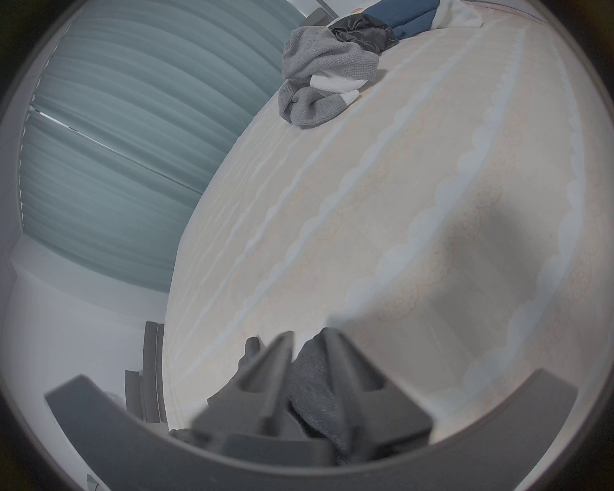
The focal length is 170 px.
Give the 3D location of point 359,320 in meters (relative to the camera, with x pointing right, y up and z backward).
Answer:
(0.033, -0.046, -0.095)

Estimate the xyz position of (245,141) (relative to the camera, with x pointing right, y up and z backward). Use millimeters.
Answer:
(-259, 441, -606)

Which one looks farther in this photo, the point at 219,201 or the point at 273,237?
the point at 219,201

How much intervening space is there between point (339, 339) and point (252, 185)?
30.3 cm

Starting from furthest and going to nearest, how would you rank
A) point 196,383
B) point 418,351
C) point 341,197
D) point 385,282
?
1. point 196,383
2. point 341,197
3. point 385,282
4. point 418,351

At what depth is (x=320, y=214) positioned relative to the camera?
0.489 feet

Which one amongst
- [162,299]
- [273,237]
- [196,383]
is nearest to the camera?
[273,237]

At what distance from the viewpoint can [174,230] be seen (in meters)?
1.43

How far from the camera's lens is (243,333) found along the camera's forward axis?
0.17 m

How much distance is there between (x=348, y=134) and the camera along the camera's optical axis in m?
0.16

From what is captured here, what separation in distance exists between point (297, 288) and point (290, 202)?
0.10 meters

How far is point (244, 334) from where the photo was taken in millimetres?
168

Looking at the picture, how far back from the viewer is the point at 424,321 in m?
0.07

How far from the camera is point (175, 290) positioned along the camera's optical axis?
61.9cm

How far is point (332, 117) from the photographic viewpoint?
0.19 m

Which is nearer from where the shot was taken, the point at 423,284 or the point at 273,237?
the point at 423,284

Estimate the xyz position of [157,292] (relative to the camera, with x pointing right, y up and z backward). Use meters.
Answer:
(-2.054, -0.638, -1.747)

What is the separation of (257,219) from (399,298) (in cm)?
20.4

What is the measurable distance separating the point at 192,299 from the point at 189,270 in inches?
6.24

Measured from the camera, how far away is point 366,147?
13.7cm

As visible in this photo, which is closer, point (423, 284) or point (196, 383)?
point (423, 284)

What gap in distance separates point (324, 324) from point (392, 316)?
0.157 feet

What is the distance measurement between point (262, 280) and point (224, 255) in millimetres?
143
